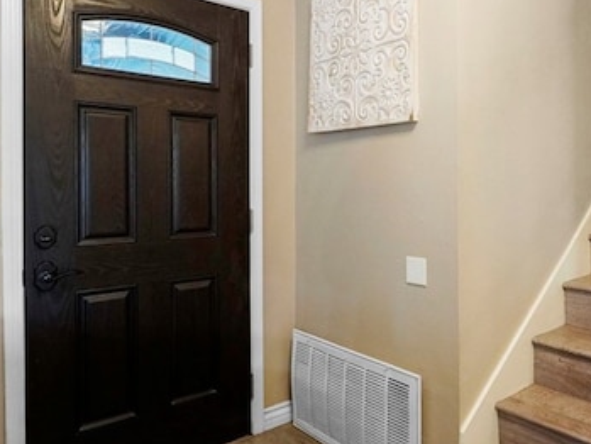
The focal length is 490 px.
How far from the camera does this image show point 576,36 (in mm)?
2076

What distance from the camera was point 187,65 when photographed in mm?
2243

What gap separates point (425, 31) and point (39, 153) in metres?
1.53

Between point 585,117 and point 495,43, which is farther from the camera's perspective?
point 585,117

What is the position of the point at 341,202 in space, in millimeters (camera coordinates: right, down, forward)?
(224, -95, 2293)

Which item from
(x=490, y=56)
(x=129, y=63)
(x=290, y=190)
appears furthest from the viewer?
(x=290, y=190)

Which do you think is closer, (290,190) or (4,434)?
(4,434)

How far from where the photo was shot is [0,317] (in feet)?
6.42

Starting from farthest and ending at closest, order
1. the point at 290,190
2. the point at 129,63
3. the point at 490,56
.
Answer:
the point at 290,190 → the point at 129,63 → the point at 490,56

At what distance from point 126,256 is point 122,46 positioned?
869 millimetres

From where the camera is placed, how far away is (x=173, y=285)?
2283mm

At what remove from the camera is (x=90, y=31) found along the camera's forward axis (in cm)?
204

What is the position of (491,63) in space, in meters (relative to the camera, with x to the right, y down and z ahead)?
(0.75, -0.60, 1.76)

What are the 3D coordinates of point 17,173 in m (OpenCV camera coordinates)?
(-0.99, -0.18, 1.93)

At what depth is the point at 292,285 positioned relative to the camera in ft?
8.62

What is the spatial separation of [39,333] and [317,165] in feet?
4.34

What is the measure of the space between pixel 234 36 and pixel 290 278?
124 cm

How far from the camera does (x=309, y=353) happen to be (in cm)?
246

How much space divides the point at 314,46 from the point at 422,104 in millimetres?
756

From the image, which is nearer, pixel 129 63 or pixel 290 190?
pixel 129 63

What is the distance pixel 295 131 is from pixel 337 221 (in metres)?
0.56

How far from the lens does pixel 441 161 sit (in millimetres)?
1770

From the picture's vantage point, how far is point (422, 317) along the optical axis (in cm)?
191
